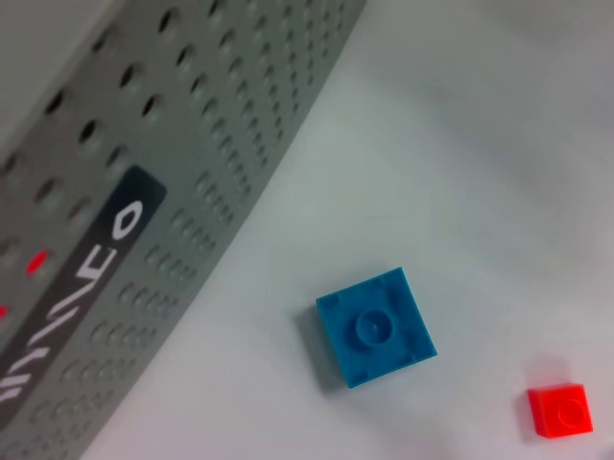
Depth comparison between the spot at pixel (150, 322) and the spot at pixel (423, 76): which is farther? The spot at pixel (423, 76).
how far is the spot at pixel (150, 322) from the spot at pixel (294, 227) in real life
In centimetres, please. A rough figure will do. Approx. 7cm.
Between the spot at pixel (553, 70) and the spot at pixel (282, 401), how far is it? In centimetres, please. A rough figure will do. Approx. 16cm.
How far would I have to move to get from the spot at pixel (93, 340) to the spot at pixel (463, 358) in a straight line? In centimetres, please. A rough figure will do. Approx. 13cm.
